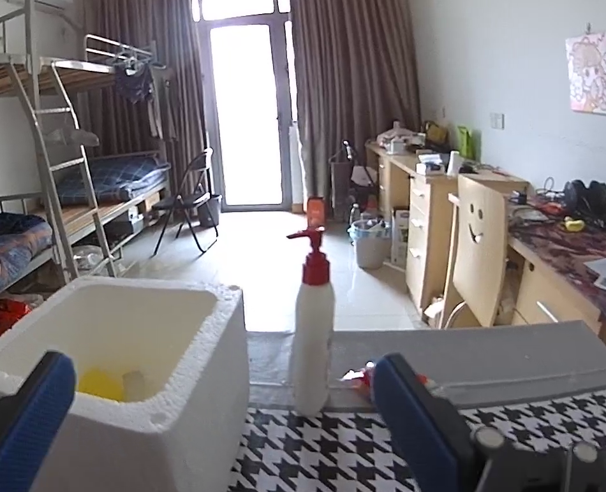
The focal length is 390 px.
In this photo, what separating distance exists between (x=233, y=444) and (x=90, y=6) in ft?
14.72

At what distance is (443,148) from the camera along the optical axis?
2762 mm

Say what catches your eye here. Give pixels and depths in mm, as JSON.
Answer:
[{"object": "white foam box", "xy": [127, 426], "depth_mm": 167}, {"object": "houndstooth tablecloth", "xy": [349, 464], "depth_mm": 327}, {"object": "small red wrapper", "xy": [358, 375], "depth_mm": 433}]

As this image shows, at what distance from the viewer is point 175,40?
3.31m

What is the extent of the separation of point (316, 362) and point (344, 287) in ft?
6.75

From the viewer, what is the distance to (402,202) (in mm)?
2637

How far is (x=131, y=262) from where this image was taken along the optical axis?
9.054 feet

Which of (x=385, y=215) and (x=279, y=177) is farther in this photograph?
(x=279, y=177)

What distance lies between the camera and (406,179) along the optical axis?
2.58m

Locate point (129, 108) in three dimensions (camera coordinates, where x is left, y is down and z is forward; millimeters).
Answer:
(1719, -1431, 3525)

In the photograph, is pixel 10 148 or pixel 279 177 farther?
pixel 279 177

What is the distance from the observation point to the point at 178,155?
367.8 cm

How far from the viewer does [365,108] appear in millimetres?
3566

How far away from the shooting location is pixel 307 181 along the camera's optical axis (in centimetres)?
377.3

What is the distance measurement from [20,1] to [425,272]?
143.53 inches

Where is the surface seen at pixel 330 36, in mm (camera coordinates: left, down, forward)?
(-341, -1959, 3324)

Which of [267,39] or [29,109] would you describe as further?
[267,39]

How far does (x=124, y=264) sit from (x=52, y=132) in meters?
1.23
